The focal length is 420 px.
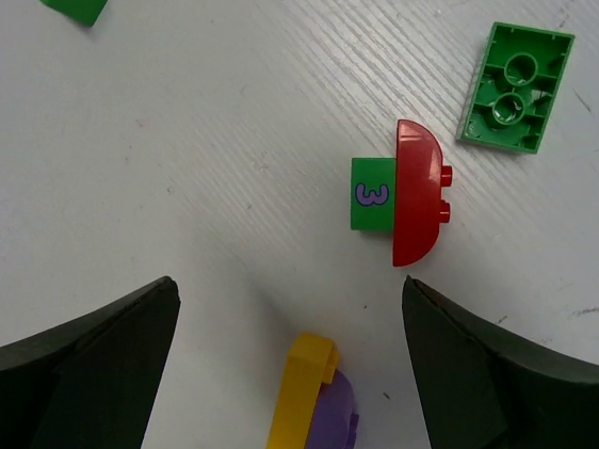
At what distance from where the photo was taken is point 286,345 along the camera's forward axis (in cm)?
23.5

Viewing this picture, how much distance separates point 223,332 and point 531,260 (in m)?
0.170

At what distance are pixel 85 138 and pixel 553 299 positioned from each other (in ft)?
0.880

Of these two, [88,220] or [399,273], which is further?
[88,220]

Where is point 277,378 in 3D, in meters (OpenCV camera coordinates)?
(-0.013, 0.089, 0.239)

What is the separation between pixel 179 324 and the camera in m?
0.249

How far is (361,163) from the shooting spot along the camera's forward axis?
18.1cm

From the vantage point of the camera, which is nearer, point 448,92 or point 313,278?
point 448,92

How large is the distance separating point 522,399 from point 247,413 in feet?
0.690

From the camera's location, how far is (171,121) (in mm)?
233

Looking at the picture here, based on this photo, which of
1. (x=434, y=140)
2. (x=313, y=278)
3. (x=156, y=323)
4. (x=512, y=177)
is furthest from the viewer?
(x=313, y=278)

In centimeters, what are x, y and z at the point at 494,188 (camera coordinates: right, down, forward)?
(9.4, -1.7, 20.0)

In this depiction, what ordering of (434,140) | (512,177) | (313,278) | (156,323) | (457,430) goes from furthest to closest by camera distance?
1. (313,278)
2. (512,177)
3. (434,140)
4. (156,323)
5. (457,430)

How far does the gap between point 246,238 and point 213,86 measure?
8.3cm

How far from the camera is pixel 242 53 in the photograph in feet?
0.718

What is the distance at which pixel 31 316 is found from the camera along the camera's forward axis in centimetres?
27.3

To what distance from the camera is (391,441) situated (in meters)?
0.228

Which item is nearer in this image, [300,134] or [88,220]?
[300,134]

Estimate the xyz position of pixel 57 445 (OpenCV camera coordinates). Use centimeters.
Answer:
(-4.6, 4.1, 7.7)

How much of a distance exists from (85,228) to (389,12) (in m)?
0.208

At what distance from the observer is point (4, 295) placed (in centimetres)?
27.6

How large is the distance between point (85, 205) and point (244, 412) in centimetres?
15.7

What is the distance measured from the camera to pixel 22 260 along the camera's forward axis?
0.269 metres
